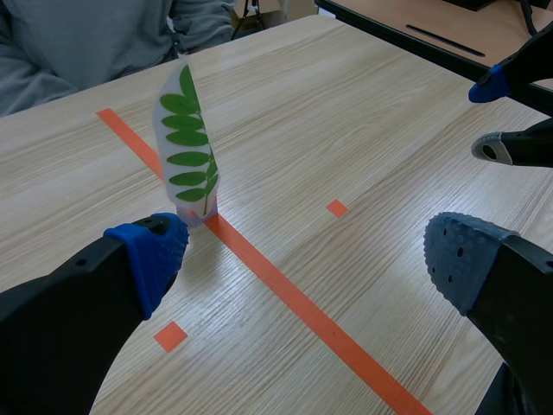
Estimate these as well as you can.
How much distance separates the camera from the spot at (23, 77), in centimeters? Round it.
Depth: 54 centimeters.

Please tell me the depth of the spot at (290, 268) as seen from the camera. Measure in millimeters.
Approximately 335 millimeters.

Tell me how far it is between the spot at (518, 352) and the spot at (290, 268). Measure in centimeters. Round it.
Just about 26 centimeters.

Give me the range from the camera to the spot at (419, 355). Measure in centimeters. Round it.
It's roughly 29 centimeters from the lens.

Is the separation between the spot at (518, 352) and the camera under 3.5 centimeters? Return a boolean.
false

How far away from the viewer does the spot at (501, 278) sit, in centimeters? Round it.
It's 8 centimeters away.

